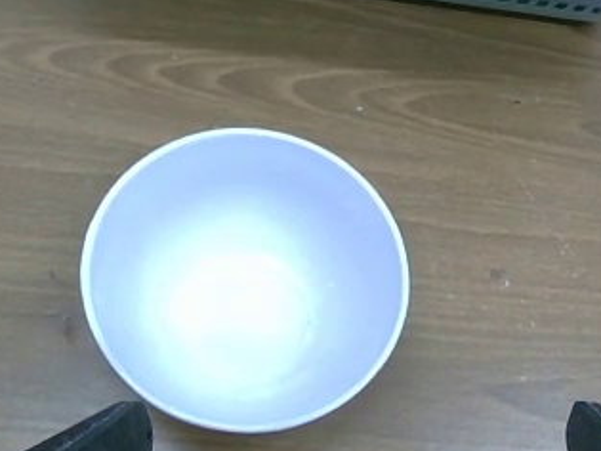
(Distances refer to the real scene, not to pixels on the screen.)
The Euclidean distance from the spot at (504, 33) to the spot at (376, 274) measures 19.0cm.
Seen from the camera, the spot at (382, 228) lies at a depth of 28.5cm.
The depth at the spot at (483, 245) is 35.6cm.
